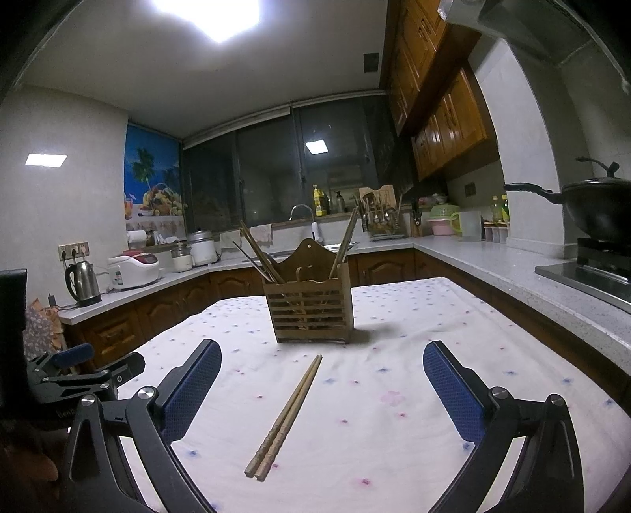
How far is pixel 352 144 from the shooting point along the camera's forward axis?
2.005 metres

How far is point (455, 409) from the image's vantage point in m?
0.069

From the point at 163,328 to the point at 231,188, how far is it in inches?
63.56

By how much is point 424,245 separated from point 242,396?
3.796ft

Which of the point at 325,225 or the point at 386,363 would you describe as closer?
the point at 386,363

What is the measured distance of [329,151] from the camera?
205.2 centimetres

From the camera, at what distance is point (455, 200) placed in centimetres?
175.6

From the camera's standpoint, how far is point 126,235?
138.9cm

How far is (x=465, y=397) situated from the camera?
63 mm

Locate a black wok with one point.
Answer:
[591,207]

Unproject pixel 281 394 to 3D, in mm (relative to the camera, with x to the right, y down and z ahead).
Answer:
(-51, 158, 283)

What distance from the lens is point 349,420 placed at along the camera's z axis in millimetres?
220

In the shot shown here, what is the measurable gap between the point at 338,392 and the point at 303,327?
169 mm

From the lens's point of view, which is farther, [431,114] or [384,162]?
[384,162]

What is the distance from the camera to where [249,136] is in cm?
213.9

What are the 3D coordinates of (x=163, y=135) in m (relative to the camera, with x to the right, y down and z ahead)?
(-1.662, -1.436, 1.878)

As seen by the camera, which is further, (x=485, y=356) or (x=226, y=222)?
(x=226, y=222)

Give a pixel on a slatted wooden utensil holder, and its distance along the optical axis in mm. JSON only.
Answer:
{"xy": [309, 309], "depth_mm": 414}

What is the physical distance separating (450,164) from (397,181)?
754mm
